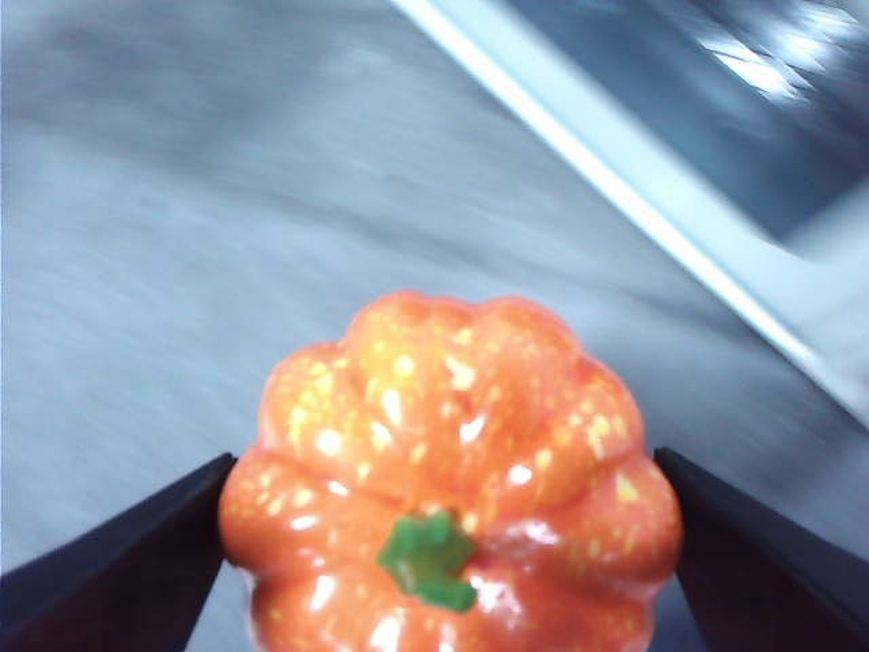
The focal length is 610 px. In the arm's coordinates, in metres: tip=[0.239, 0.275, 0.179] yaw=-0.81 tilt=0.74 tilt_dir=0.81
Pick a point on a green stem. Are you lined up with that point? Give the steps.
Green stem: pixel (429, 557)
Where the gripper would land if lowered straight down: (450, 471)
Offset right in the picture ≈ -0.003 m
Offset up in the picture ≈ -0.016 m
Picture right, in the arm's axes = (cos(yaw), sin(yaw)) = (cos(-0.81), sin(-0.81)) = (0.689, -0.724)
Picture up, in the arm's axes = (-sin(yaw), cos(yaw)) = (0.724, 0.689)
Move = offset right * picture right + offset up * picture up = -0.003 * (0.689, -0.724) + (-0.016) * (0.724, 0.689) = (-0.014, -0.009) m
New position = tip + move = (0.239, 0.275) + (-0.014, -0.009) = (0.225, 0.266) m
Length of the move = sqrt((-0.014)^2 + (-0.009)^2) = 0.017 m
Lined up (within 0.02 m)? 0.017 < 0.02, so yes
